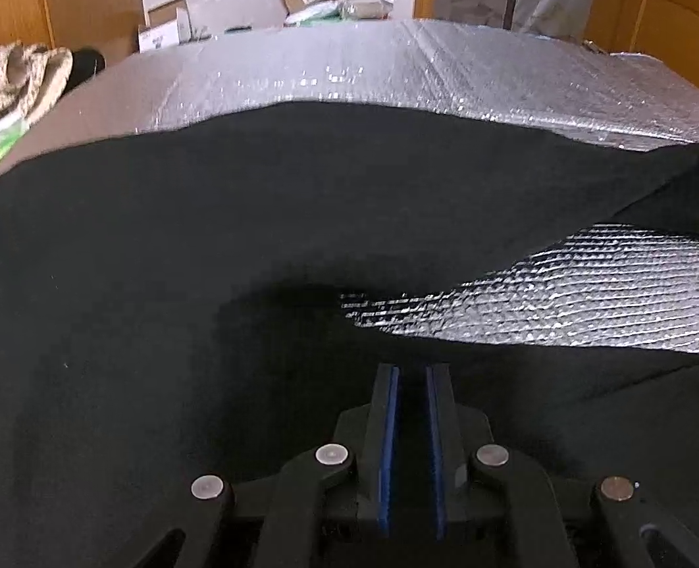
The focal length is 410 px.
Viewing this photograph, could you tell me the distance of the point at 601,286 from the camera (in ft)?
0.55

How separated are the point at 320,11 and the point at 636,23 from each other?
43.51 inches

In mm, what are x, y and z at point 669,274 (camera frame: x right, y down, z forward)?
(176, -3, 172)

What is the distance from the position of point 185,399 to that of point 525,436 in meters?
0.11

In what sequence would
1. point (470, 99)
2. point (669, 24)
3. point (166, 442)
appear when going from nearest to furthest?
point (166, 442)
point (470, 99)
point (669, 24)

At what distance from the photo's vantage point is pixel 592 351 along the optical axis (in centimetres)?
13.4

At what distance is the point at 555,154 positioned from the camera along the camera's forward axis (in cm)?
20.5

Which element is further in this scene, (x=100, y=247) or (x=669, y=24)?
(x=669, y=24)

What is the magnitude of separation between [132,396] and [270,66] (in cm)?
33.6

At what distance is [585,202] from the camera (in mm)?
180

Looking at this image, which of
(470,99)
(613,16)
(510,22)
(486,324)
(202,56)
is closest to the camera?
(486,324)

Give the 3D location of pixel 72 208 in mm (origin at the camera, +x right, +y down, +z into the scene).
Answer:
(-159, -39, 186)

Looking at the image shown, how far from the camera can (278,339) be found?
141 mm

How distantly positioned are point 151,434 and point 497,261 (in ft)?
0.49

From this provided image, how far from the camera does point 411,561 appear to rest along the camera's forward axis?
0.299 feet

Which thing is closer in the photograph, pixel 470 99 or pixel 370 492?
pixel 370 492

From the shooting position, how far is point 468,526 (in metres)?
0.06

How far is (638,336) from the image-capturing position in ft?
0.49

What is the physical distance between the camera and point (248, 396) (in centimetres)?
12.7

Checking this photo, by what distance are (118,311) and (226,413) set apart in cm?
6.7

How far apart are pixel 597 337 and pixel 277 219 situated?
0.492 ft

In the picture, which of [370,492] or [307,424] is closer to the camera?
[370,492]

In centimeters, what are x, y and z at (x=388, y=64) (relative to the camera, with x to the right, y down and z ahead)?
(3.1, -21.1, 34.7)
